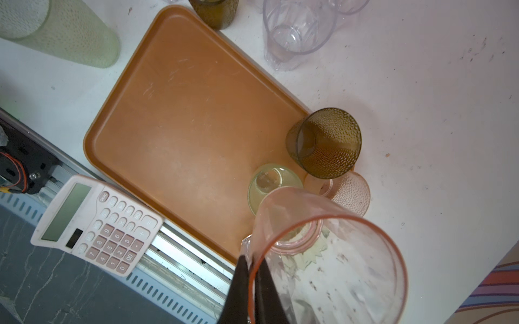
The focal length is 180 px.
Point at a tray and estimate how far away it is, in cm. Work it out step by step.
Position in the image: (195, 119)
Edge pixels: (150, 207), (253, 65)
Size in pixels = sqrt((253 - 150)^2 + (207 - 65)^2) = 175 px
True size ≈ 27.4 cm
Depth = focal length * true size / size in pixels = 180 * 27.4 / 175 = 28.2 cm
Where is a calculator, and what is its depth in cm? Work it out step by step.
Position in the image: (100, 225)
Edge pixels: (81, 258), (118, 190)
Size in pixels = sqrt((118 - 81)^2 + (258 - 190)^2) = 77 px
True size ≈ 12.0 cm
Depth = focal length * true size / size in pixels = 180 * 12.0 / 77 = 28.1 cm
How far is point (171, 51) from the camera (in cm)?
27.9
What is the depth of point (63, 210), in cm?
26.9
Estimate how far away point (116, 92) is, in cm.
28.1
